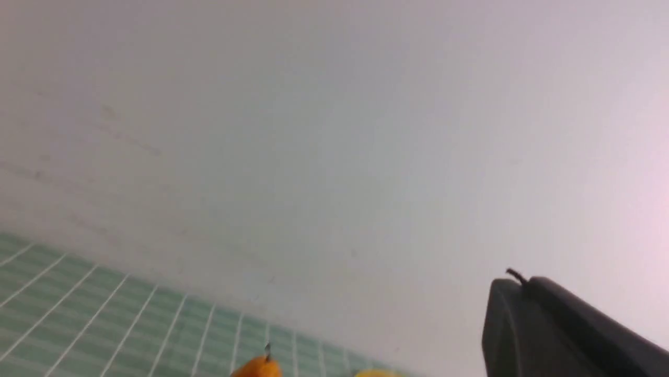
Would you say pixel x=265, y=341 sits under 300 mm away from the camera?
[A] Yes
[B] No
[B] No
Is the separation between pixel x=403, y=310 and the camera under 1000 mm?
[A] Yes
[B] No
[A] Yes
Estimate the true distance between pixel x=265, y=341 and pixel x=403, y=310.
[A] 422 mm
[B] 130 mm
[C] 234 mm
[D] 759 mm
[C] 234 mm
